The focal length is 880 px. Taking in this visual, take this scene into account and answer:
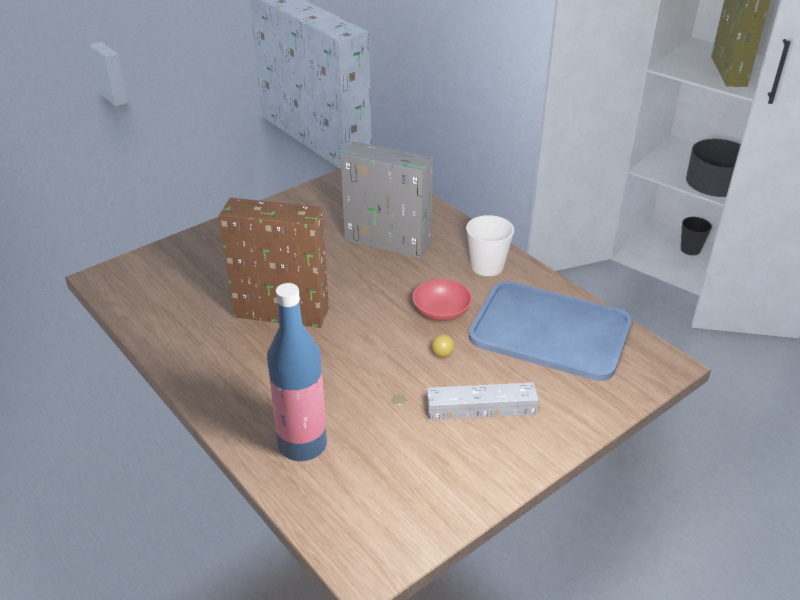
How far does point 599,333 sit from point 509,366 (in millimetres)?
187

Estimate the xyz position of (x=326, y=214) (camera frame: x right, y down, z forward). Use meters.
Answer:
(-0.156, -0.182, 1.868)

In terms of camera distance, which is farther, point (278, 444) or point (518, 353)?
point (518, 353)

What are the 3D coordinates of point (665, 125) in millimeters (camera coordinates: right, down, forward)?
(817, -537, 2701)

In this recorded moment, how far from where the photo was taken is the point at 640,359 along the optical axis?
1514 mm

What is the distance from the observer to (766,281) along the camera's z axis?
2401 mm

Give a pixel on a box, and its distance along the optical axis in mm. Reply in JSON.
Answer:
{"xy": [482, 401], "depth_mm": 1387}

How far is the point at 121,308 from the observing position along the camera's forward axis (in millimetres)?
1621

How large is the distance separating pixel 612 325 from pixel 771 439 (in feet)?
2.91

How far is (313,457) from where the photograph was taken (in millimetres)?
1337

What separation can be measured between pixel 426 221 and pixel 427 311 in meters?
0.20

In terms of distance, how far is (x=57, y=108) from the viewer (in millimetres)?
3624

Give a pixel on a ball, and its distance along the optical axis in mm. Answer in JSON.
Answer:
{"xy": [443, 345], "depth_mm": 1491}

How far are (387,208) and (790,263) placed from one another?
125.8cm

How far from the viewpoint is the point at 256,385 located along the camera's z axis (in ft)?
4.80

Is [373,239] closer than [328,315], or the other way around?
[328,315]

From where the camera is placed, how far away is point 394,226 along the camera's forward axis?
171.8 cm

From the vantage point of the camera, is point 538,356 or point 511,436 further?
point 538,356

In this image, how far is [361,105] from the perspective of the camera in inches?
122.48
